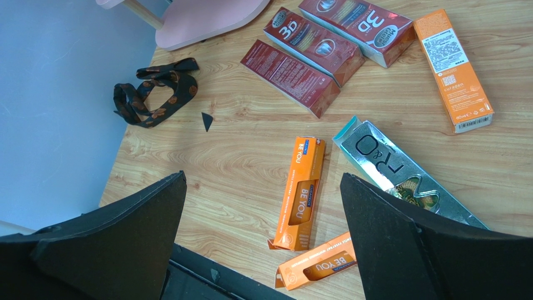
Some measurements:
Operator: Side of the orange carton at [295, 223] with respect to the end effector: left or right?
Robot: right
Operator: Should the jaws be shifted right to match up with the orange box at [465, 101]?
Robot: yep
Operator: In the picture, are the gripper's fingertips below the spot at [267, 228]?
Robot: nope
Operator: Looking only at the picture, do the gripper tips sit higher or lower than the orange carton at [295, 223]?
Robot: higher
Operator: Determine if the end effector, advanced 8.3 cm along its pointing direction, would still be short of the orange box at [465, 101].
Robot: yep
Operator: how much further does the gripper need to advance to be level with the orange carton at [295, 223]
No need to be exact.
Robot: 0.07 m
